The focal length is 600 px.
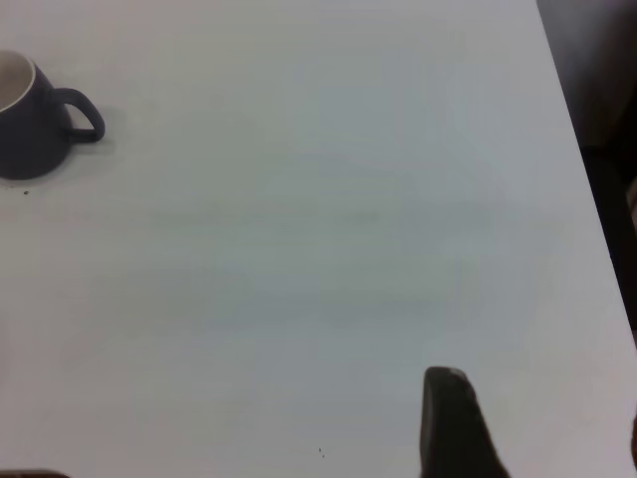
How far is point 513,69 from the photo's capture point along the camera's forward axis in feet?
2.042

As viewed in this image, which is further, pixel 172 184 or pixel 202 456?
pixel 172 184

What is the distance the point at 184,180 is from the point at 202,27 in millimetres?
195

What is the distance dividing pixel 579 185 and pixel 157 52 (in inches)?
17.11

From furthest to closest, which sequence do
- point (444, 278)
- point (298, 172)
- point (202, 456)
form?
1. point (298, 172)
2. point (444, 278)
3. point (202, 456)

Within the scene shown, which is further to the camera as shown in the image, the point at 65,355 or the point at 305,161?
the point at 305,161

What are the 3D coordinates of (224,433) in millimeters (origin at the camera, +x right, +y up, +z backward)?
(-65, -140, -449)

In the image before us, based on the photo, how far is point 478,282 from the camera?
50.9cm

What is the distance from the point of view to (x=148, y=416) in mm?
455

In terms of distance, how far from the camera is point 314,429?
451mm

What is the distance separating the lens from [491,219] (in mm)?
538

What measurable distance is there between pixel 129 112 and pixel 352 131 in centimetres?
21.8

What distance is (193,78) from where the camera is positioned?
2.015 ft

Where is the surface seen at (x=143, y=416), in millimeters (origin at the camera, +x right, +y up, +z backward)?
(-126, -129, -455)

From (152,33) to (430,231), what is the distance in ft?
1.187

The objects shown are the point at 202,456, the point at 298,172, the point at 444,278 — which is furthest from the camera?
the point at 298,172

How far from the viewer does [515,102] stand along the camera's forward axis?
60.2 cm

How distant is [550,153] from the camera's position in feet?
1.877

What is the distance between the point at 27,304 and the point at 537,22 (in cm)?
57.5

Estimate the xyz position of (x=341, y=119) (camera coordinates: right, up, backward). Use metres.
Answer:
(0.028, 0.122, -0.591)

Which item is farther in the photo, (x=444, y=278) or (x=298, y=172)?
(x=298, y=172)

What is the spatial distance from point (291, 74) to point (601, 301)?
35.9cm

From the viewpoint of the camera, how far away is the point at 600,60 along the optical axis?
0.975m
